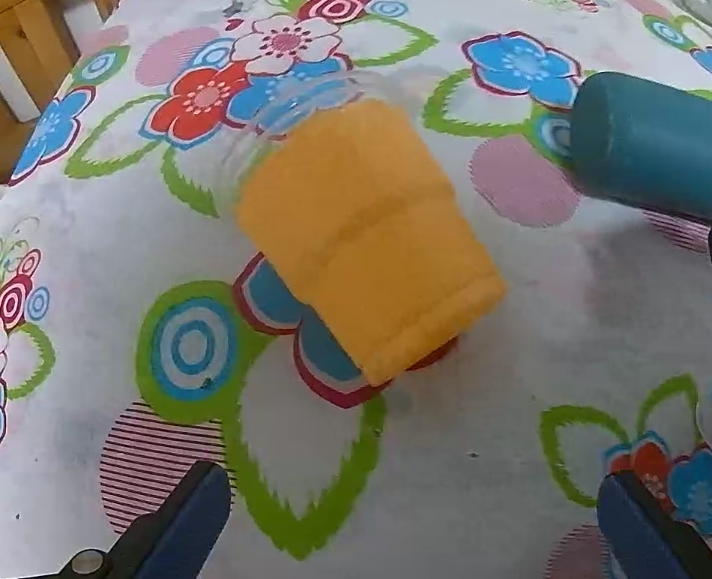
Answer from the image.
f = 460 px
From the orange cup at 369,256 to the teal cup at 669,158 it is 141 mm.
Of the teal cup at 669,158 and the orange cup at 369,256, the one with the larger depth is the teal cup.
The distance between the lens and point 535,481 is 141 mm.
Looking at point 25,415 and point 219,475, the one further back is point 25,415.
